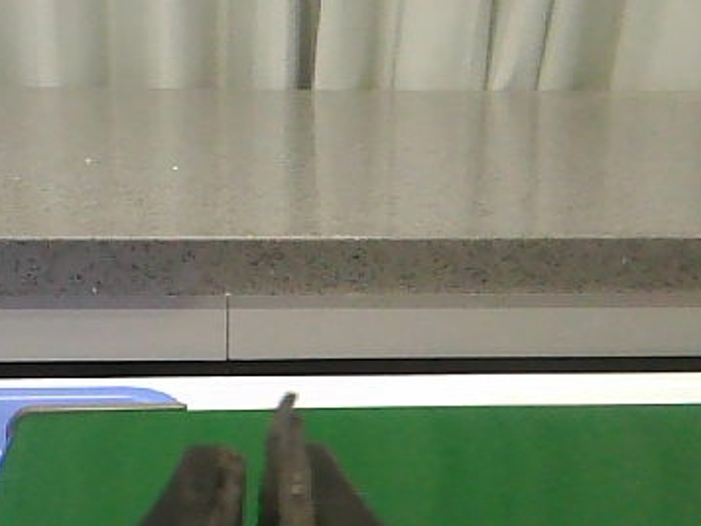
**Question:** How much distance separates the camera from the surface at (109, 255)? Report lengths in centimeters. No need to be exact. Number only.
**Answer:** 59

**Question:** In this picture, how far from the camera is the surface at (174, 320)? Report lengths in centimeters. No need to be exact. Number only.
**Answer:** 61

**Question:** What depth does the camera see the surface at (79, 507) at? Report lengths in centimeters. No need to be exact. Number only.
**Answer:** 36

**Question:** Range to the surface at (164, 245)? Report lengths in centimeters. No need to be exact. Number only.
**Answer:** 59

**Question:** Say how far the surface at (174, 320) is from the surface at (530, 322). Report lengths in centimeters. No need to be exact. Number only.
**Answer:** 23

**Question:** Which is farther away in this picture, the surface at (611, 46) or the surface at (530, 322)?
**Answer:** surface at (611, 46)

